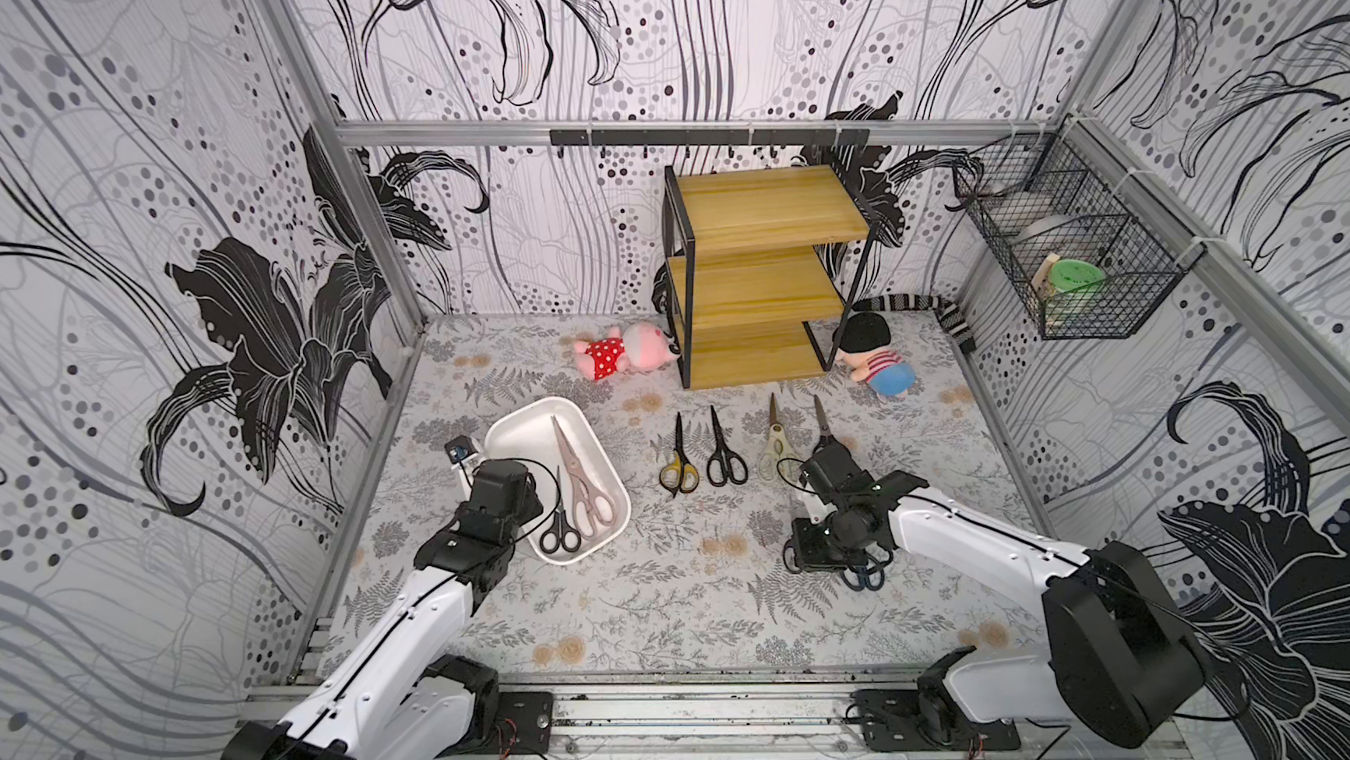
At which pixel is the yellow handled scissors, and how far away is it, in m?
(682, 476), 0.980 m
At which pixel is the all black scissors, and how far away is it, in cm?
(725, 464), 100.1 cm
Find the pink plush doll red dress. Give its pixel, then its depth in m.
(641, 346), 1.096 m
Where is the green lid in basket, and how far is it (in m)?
(1066, 275), 0.812 m
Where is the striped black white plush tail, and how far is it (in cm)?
(953, 317), 122.8 cm
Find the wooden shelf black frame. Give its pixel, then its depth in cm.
(763, 267), 109.3 cm
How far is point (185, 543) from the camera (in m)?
0.684
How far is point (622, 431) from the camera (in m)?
1.052
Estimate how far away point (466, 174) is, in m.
1.013
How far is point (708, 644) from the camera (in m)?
0.818
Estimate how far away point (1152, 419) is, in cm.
78.9
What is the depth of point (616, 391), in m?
1.113
